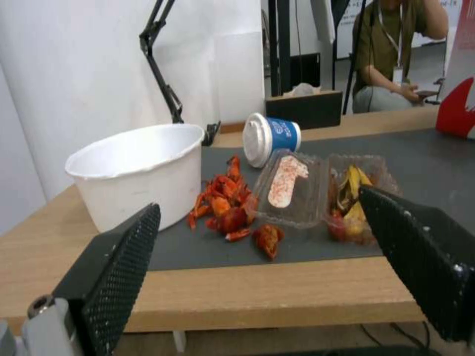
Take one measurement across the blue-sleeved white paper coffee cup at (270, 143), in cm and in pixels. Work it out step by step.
Actual size ≈ 12.3 cm
Edge pixels: (242, 136), (296, 150)
Apparent size = √((296 - 242)² + (150 - 136)²) = 56 px
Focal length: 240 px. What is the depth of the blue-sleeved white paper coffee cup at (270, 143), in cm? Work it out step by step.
Distance = focal length · actual size / apparent size = 240 · 12.3 / 56 = 52.7 cm
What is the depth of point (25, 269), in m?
0.347
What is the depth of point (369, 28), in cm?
149.8
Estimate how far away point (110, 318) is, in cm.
7.8
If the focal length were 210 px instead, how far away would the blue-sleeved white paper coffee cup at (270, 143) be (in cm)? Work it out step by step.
Distance = focal length · actual size / apparent size = 210 · 12.3 / 56 = 46.1 cm
